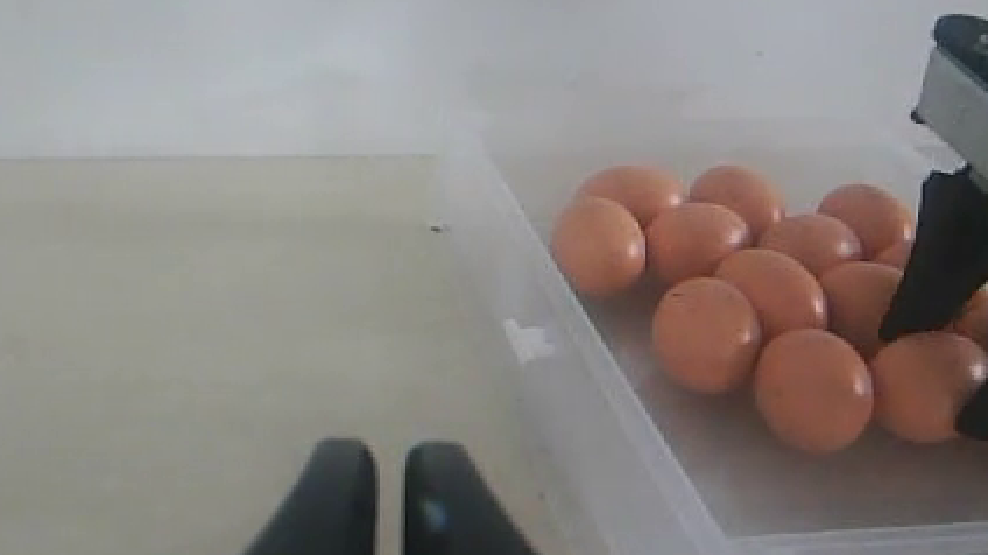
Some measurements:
**Would the brown egg located at (814, 385) go between two walls 3 in apart?
A: Yes
B: No**
A

**What's the depth of the brown egg located at (814, 385) in this frame?
A: 32.5 in
B: 16.0 in
C: 7.9 in**
B

